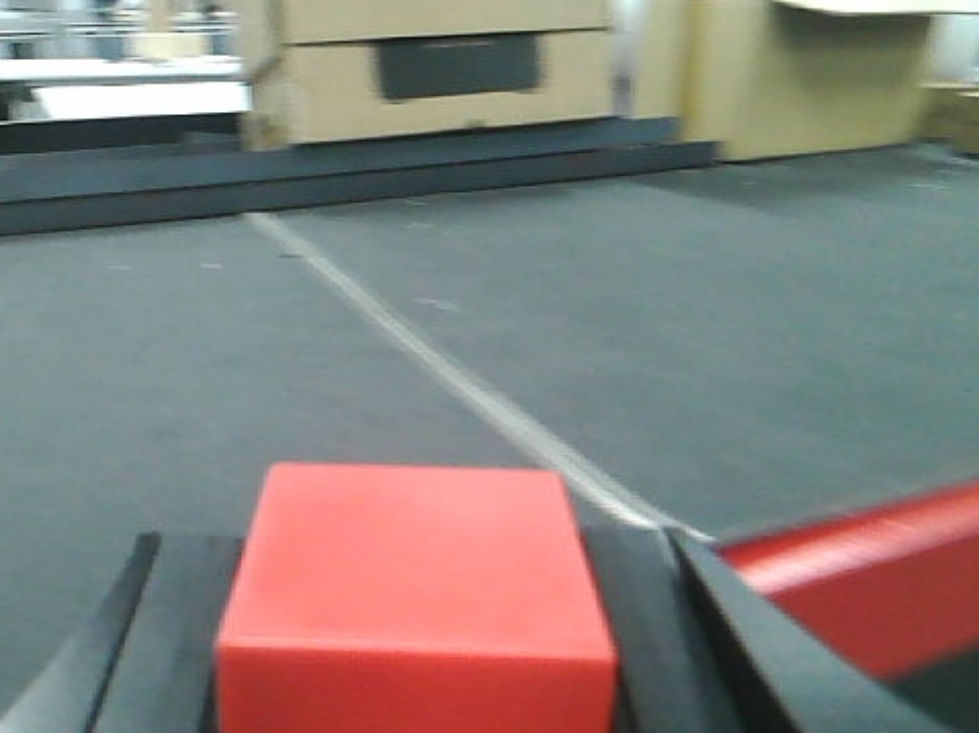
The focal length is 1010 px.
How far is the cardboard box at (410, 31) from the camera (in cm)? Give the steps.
Physical size: about 49.3 cm
Edge pixels: (240, 44), (610, 17)
Apparent size = sqrt((610 - 240)^2 + (44 - 17)^2) = 371 px
Depth = focal length * physical size / apparent size = 1010 * 49.3 / 371 = 134.2 cm
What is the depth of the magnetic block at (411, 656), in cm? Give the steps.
Physical size: about 3.3 cm
Edge pixels: (218, 656), (615, 656)
Apparent size = 615 - 218 = 397 px
Depth = focal length * physical size / apparent size = 1010 * 3.3 / 397 = 8.4 cm
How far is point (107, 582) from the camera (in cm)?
54.2
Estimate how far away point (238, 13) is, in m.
1.27
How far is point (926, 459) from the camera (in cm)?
66.4
